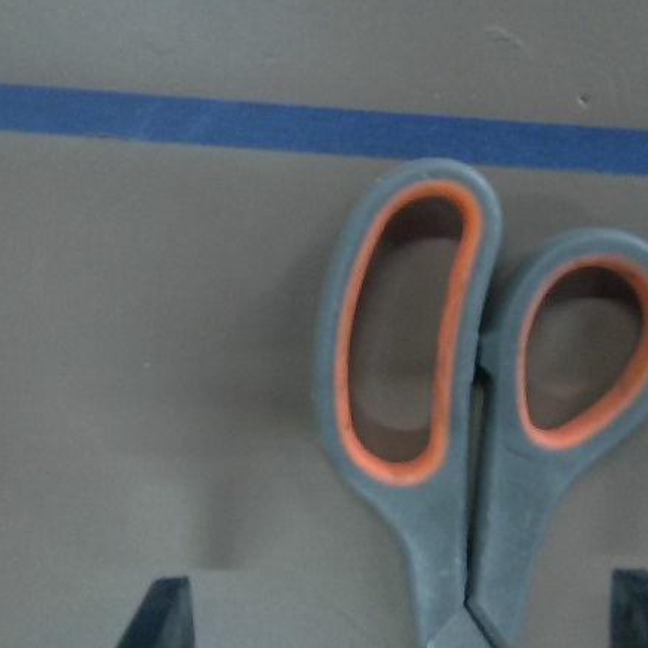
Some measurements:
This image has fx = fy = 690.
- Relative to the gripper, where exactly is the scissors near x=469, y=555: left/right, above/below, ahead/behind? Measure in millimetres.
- Right: 16 mm, up: 10 mm, back: 3 mm
